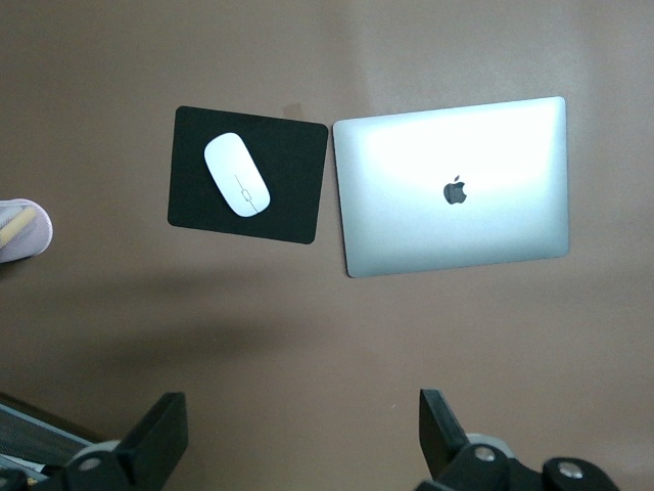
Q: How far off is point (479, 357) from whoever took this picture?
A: ~22.3in
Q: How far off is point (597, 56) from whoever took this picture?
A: ~19.9in
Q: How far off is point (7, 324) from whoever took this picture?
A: ~22.7in
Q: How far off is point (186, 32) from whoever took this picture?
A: ~20.2in
